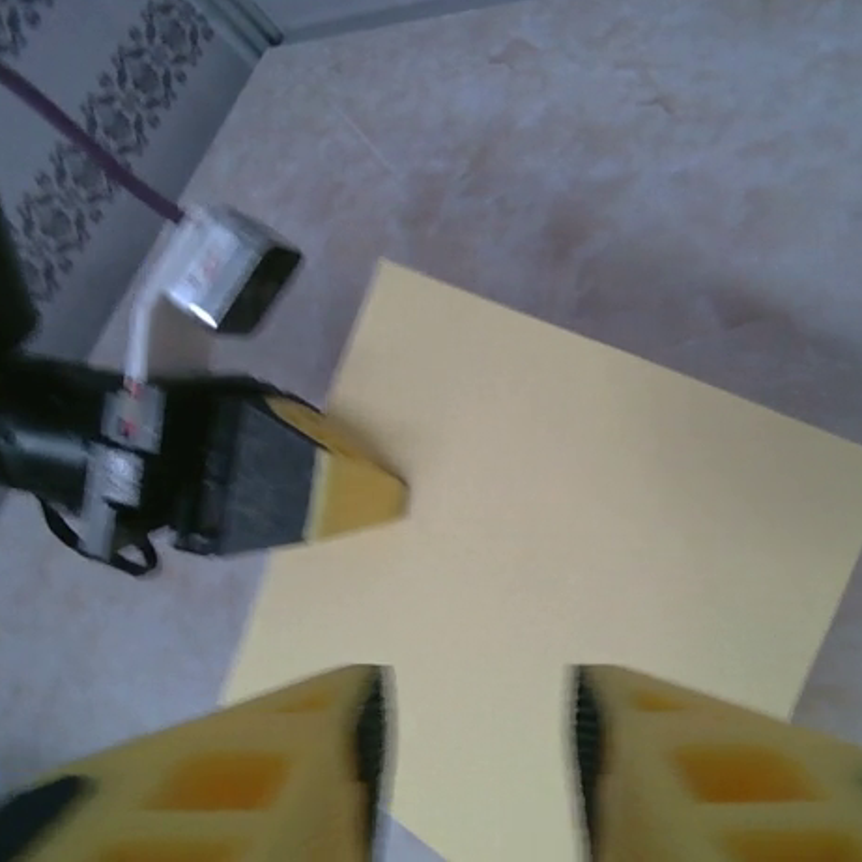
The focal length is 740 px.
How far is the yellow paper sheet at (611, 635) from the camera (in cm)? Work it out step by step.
Real size ≈ 16.0 cm
Edge pixels: (359, 536), (792, 706)
Size in the image = √((792 - 359)² + (706 - 536)²) = 465 px
Depth = focal length · real size / size in the image = 740 · 16.0 / 465 = 25.5 cm
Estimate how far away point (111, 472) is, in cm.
24.8
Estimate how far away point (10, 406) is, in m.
0.277
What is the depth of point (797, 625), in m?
0.220
